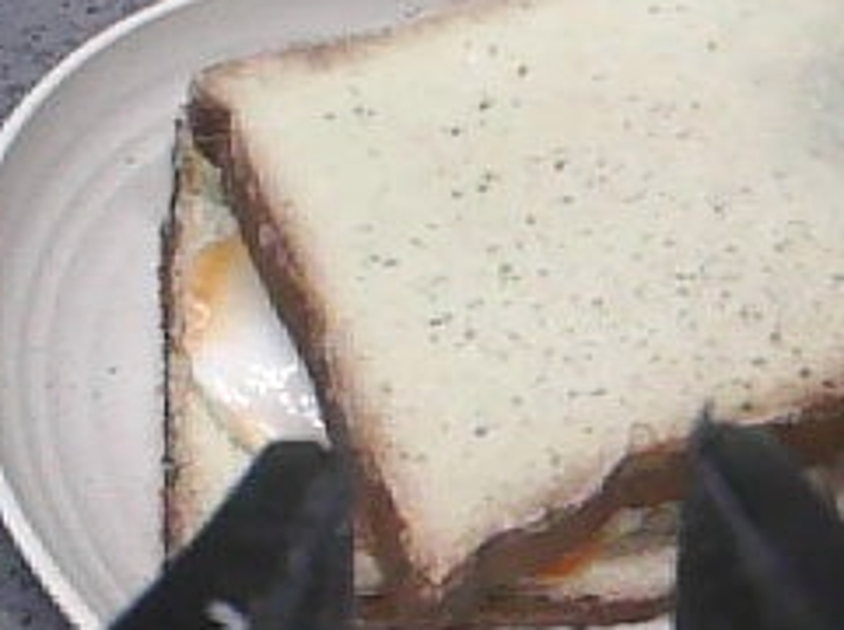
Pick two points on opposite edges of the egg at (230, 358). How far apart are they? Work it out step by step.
Physical span ≈ 1.8 cm
Edge pixels: (193, 377), (284, 332)
Apparent span = √((284 - 193)² + (377 - 332)²) = 102 px
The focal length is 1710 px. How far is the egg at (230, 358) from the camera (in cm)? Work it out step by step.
Distance = focal length × physical span / apparent span = 1710 × 1.8 / 102 = 30.2 cm
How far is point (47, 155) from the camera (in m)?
0.327
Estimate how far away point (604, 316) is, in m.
0.289
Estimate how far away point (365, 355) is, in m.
0.282
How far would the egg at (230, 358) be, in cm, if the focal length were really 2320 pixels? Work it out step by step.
Distance = focal length × physical span / apparent span = 2320 × 1.8 / 102 = 40.9 cm
